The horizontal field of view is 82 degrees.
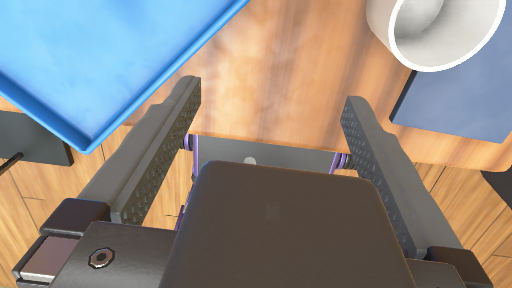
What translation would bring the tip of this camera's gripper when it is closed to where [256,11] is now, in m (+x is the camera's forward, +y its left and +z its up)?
(0.136, 0.009, 0.112)

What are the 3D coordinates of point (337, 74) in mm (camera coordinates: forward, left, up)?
(335, -93, 79)

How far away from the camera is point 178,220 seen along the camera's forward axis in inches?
38.00

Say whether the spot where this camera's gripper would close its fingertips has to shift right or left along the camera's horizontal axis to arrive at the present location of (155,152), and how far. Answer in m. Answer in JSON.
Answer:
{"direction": "left", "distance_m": 0.045}

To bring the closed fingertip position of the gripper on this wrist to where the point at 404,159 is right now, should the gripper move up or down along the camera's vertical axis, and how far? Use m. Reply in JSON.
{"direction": "down", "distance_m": 0.031}

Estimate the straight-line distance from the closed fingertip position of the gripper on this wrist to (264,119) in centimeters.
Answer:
20.8

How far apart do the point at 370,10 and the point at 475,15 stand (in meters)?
0.082

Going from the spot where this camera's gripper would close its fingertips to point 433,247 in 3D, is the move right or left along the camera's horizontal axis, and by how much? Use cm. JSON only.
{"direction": "right", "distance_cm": 3.8}

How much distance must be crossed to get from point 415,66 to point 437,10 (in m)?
0.095

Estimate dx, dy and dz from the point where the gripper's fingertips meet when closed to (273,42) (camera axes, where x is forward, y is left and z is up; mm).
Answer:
(153, -10, 85)

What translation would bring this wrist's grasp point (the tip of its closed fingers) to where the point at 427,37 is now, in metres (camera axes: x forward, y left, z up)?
(0.116, -0.156, 0.078)

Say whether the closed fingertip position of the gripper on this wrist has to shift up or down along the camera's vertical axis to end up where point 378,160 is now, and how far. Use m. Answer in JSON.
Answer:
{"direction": "down", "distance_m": 0.032}

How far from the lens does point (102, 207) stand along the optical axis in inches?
3.03

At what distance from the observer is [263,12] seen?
0.303 metres

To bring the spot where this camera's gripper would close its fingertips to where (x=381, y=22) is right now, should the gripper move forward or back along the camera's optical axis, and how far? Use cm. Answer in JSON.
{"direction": "forward", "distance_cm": 7.5}

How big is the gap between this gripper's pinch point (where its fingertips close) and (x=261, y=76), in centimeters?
18.3

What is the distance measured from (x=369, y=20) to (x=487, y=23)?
0.308ft

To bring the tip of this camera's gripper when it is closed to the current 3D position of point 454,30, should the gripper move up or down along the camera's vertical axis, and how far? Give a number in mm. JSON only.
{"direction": "up", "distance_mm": 75}

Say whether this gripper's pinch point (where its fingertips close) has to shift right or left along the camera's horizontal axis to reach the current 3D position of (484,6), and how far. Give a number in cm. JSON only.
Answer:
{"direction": "right", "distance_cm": 16.8}

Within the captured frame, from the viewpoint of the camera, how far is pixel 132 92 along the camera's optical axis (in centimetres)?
35.6
